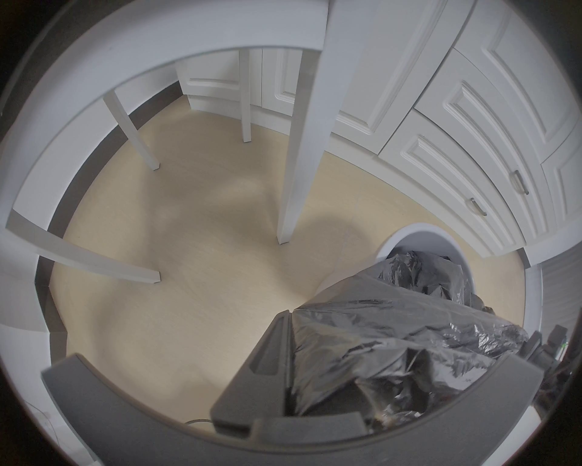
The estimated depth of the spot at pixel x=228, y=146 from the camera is 46.0cm.
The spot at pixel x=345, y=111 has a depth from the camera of 34.4cm.
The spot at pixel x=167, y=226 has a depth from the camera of 35.0cm.
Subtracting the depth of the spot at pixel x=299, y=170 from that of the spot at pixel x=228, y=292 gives 17.9cm.
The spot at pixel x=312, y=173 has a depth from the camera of 15.3cm.
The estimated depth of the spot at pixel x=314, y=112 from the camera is 8.8cm.
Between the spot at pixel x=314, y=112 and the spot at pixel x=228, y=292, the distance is 35.2cm.
